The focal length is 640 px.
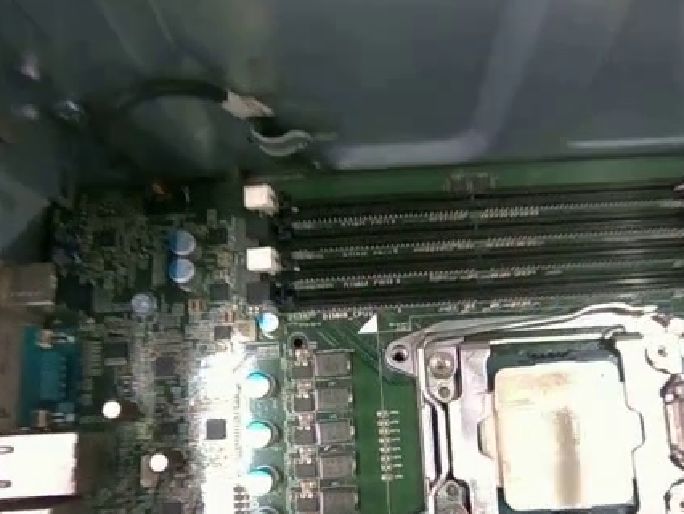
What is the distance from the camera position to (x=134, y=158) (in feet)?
0.657

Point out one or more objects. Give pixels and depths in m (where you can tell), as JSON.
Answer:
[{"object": "cpu cover", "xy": [460, 418], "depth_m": 0.190}, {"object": "grey case wall", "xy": [357, 24], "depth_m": 0.150}, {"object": "thin wire lever", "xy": [567, 317]}]

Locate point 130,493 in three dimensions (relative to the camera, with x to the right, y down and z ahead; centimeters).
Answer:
(-6.5, 7.3, 19.6)

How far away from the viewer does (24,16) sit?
0.141m

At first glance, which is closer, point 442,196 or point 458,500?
point 458,500

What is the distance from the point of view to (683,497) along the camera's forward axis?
0.179 m

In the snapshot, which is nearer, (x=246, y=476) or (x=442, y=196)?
(x=246, y=476)

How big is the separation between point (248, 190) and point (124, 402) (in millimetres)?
75

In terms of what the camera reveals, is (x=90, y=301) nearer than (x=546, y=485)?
No

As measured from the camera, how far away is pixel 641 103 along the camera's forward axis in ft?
0.606

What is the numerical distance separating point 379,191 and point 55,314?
0.112 m

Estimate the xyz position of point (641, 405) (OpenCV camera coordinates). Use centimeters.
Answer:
(9.2, 4.5, 18.6)

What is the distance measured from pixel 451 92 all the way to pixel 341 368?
0.088 metres

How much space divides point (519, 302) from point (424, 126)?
0.064 meters

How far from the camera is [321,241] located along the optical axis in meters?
0.210

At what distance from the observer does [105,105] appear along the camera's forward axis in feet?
0.548

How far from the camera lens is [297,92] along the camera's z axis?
0.179m

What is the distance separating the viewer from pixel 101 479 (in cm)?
19.6
